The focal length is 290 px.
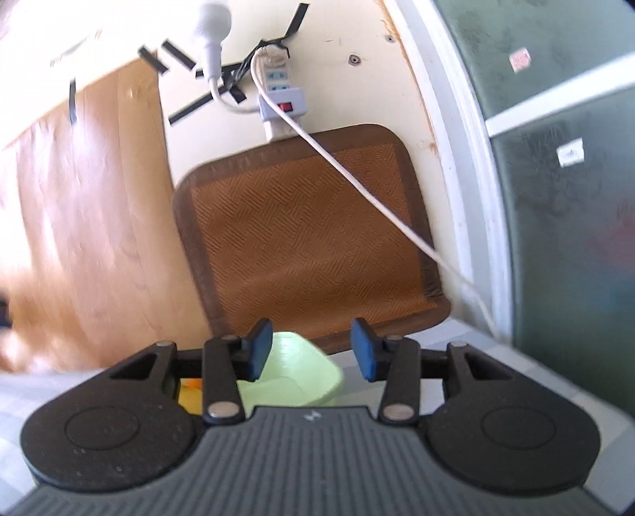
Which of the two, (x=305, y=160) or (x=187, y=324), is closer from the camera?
(x=305, y=160)

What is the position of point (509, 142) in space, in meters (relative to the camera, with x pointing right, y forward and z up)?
(0.250, 0.290, 0.141)

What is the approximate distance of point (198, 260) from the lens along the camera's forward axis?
0.439 m

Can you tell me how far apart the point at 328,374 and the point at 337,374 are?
20 mm

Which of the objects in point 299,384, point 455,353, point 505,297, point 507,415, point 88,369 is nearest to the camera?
point 507,415

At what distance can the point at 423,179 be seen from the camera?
45.9cm

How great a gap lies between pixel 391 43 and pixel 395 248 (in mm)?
383

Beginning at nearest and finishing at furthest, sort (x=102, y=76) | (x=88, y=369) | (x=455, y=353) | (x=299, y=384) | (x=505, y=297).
(x=455, y=353)
(x=299, y=384)
(x=505, y=297)
(x=102, y=76)
(x=88, y=369)

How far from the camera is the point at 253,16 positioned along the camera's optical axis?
41.9 cm

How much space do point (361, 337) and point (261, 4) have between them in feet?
2.005

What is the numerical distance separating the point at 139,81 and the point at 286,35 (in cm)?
28.6

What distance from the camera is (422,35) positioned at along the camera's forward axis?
38.2 centimetres

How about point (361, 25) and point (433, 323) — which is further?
point (361, 25)

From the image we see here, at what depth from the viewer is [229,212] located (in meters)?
0.425

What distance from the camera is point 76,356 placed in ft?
1.510

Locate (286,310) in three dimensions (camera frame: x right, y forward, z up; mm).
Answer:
(-37, 453, -88)

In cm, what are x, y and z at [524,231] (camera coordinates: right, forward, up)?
(28.2, 31.5, 3.0)

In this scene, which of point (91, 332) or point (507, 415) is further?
point (91, 332)

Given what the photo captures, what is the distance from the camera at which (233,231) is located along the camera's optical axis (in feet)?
1.420

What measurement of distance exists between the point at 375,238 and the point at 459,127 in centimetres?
23.3

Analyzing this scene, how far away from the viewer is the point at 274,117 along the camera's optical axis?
381 millimetres

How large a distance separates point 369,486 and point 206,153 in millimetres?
486

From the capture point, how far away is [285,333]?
0.325m
